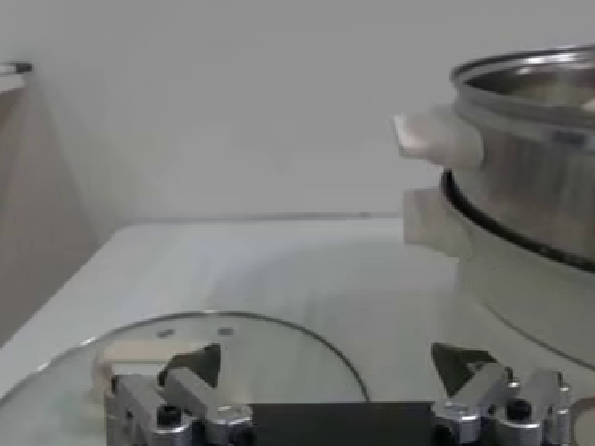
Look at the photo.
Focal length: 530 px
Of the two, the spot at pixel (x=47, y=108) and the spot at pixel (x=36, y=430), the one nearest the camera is the spot at pixel (x=36, y=430).
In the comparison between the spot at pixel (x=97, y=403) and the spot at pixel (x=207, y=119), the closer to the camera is the spot at pixel (x=97, y=403).
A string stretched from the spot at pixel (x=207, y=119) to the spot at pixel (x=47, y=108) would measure 21 cm.
